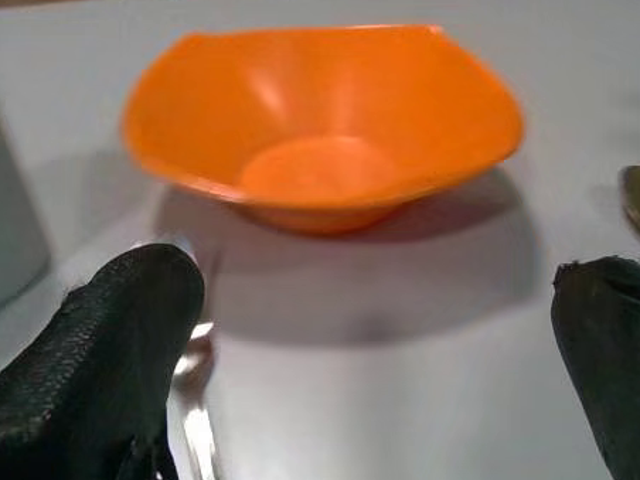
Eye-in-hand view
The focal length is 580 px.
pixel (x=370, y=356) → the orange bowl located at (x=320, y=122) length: 0.159 meters.
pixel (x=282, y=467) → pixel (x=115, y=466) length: 0.127 meters.
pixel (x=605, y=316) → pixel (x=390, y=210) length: 0.192 meters.
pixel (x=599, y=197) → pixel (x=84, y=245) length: 0.256 meters.
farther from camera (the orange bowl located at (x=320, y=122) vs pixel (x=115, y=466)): The orange bowl located at (x=320, y=122).
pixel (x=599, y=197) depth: 0.290 meters.
